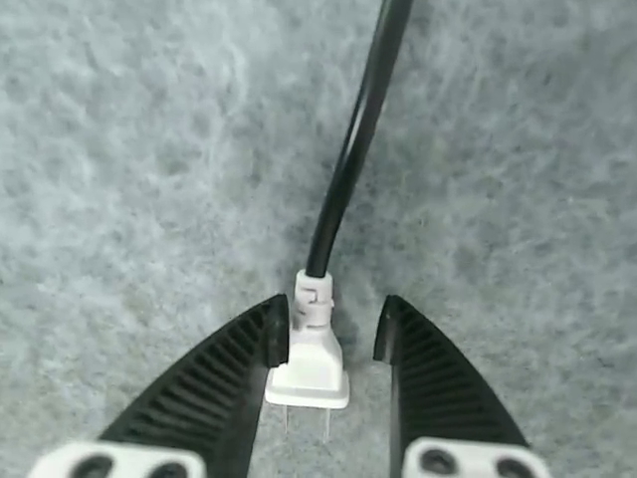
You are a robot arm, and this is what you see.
I'd like to know the distance between pixel column 410, row 245 and the white plug at column 308, row 371. About 2 inches.
Camera distance of pixel column 624, row 33? About 4 inches.
Tell me how far into the scene the grey worktop at column 120, row 149 sits, measured from the camera. About 5 inches.
I'd like the distance from the camera to the white plug at column 308, row 371. About 5 inches.
